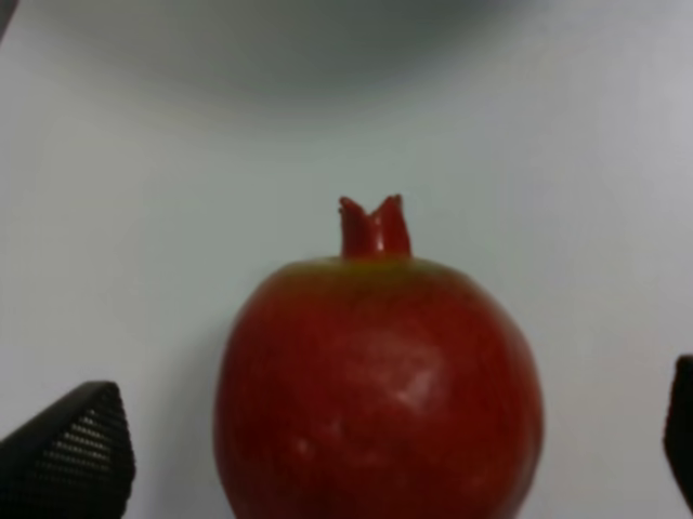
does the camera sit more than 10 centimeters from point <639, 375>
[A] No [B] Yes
B
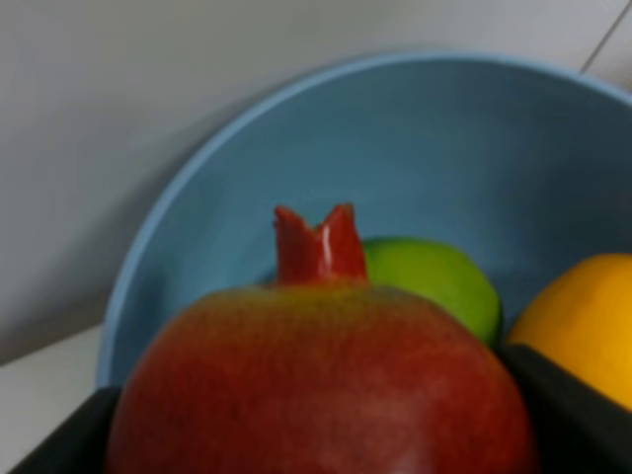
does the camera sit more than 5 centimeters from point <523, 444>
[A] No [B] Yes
B
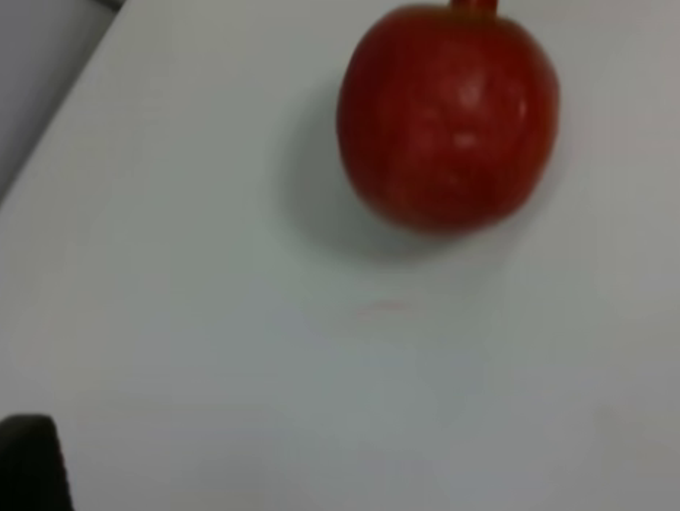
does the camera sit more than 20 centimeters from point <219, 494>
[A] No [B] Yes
B
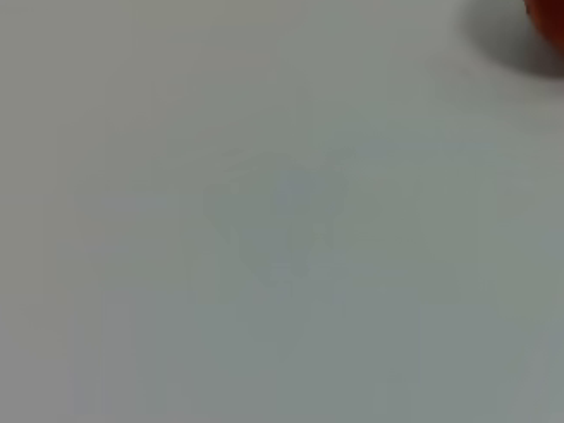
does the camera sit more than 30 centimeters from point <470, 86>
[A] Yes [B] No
A
